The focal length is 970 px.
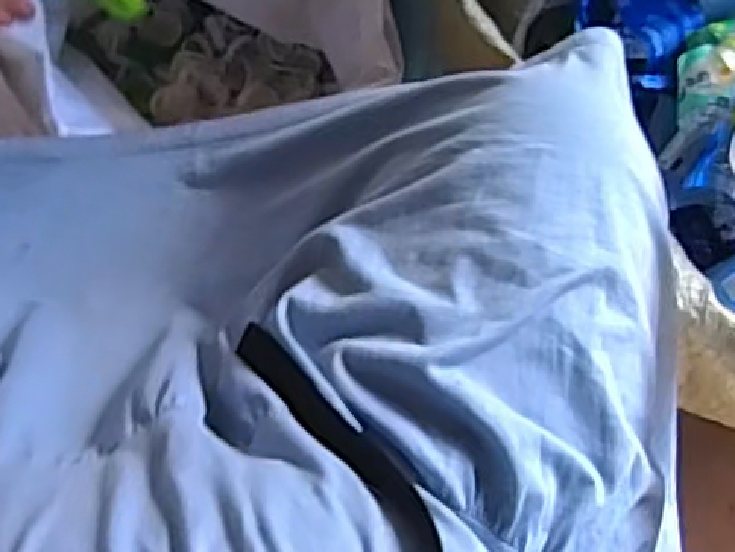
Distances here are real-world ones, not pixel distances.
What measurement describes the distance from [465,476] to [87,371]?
22.0 cm

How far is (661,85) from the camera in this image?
67.1 cm

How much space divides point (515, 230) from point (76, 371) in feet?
0.80

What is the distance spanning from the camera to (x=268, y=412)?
44.3 centimetres

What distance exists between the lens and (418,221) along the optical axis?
47.4 cm

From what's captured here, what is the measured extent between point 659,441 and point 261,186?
0.28 meters

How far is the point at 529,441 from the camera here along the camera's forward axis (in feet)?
1.38

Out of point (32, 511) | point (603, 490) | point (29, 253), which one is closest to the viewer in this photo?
point (32, 511)

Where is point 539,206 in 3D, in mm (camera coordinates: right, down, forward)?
(81, -33, 451)

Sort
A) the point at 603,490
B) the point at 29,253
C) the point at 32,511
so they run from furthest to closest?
1. the point at 29,253
2. the point at 603,490
3. the point at 32,511

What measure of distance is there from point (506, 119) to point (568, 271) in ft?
0.29

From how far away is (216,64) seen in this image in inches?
33.58

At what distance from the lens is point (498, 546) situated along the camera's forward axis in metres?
0.42

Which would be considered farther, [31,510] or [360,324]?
[360,324]

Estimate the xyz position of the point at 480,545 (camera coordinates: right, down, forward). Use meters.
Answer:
(0.046, 0.109, 0.398)

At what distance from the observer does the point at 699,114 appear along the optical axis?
2.135ft

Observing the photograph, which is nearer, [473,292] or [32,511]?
[32,511]

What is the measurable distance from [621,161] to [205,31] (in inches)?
19.48

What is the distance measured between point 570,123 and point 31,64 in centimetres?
39.8

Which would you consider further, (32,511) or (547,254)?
(547,254)

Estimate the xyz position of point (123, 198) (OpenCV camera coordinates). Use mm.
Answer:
(-158, -51, 641)

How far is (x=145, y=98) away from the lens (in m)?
0.83

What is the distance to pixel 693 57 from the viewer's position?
0.66m
